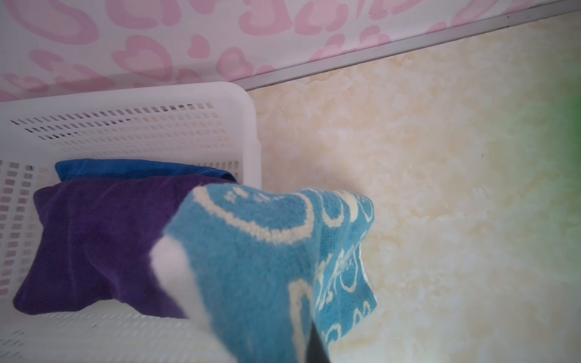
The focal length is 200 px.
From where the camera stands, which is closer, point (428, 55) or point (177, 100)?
point (177, 100)

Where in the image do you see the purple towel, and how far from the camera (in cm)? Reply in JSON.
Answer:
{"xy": [94, 244], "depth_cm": 24.7}

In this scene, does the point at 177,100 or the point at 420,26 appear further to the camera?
the point at 420,26

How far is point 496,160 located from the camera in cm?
26.9

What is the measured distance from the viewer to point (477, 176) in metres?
0.267

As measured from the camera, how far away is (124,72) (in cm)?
29.8

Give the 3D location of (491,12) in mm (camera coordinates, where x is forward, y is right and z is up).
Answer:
(322, 332, 250)

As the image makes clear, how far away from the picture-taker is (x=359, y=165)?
284 millimetres

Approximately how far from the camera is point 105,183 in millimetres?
271

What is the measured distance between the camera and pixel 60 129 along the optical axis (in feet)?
0.851

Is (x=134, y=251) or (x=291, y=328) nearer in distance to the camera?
(x=291, y=328)

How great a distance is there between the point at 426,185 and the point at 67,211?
1.528 feet

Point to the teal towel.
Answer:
(267,267)

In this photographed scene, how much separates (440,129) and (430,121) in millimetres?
17

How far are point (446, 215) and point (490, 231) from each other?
0.052m

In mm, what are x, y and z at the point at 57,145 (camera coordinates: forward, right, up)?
(280, -311, 47)

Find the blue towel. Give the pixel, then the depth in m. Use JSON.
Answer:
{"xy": [132, 168], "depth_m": 0.293}

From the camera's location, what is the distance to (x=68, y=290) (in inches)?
9.51

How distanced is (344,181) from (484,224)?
178 millimetres

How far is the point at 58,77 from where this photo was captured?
285 millimetres
